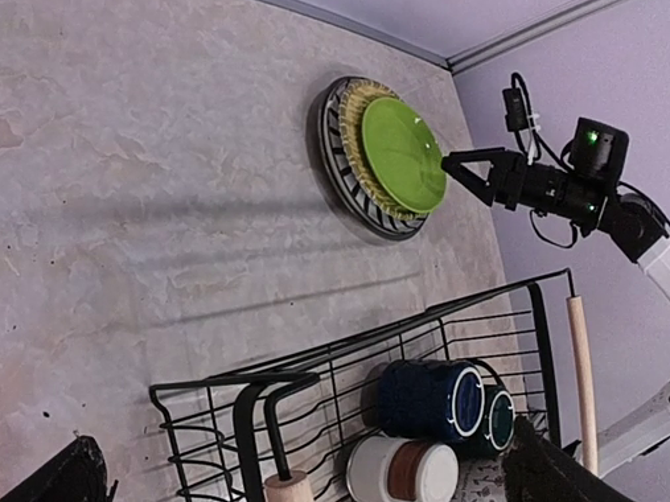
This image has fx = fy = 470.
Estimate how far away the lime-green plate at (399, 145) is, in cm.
56.9
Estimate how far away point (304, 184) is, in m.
0.490
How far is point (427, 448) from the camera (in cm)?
37.3
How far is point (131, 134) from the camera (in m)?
0.366
